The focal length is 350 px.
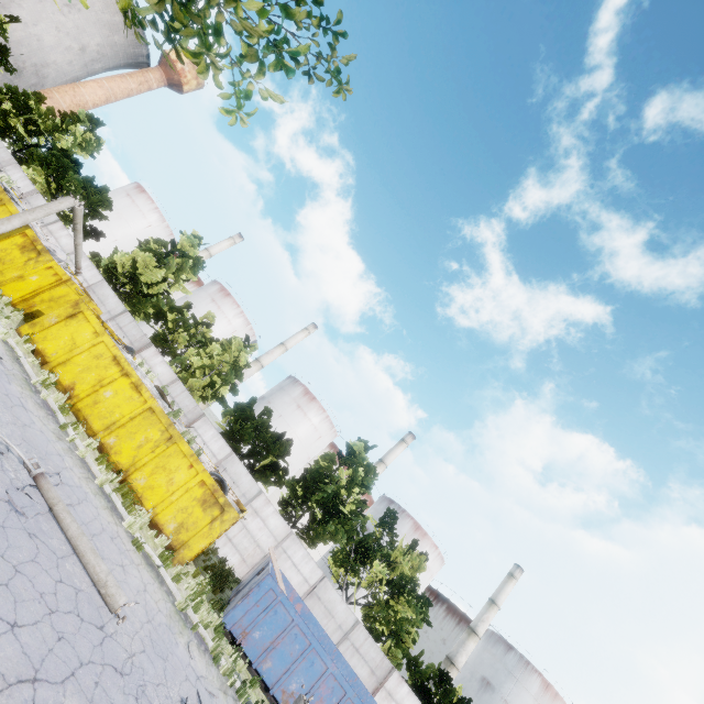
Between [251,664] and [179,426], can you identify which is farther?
[179,426]

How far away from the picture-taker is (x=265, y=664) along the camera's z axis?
1233 centimetres

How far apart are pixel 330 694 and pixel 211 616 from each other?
17.1 ft

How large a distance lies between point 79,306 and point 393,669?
2364 cm

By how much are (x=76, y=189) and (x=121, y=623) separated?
32.4 metres

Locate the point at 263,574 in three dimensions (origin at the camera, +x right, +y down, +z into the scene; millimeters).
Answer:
(-3500, 8805, 13914)

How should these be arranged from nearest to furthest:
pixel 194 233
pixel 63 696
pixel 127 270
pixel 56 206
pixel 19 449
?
pixel 63 696, pixel 19 449, pixel 56 206, pixel 127 270, pixel 194 233

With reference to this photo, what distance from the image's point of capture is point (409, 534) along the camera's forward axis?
1948 inches

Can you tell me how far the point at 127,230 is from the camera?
59.7 metres

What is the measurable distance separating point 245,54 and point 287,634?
1617cm

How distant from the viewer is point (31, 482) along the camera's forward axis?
815cm

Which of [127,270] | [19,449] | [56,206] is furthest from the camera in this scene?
[127,270]

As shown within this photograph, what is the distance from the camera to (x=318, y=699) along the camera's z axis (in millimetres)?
12273

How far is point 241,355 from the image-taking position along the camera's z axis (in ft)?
84.1

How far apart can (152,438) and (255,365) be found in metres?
41.1

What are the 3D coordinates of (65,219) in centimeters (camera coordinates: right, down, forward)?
(-2372, -1097, 2914)

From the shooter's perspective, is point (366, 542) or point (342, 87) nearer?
point (342, 87)

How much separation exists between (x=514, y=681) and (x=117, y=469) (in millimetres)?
59539

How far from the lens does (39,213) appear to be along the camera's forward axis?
13656 millimetres

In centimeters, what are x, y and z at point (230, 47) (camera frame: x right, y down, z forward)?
(-93, -232, 269)

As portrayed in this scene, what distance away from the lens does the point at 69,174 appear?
27.0m

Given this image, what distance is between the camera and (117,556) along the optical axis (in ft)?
31.3

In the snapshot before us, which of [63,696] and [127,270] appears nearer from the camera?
[63,696]
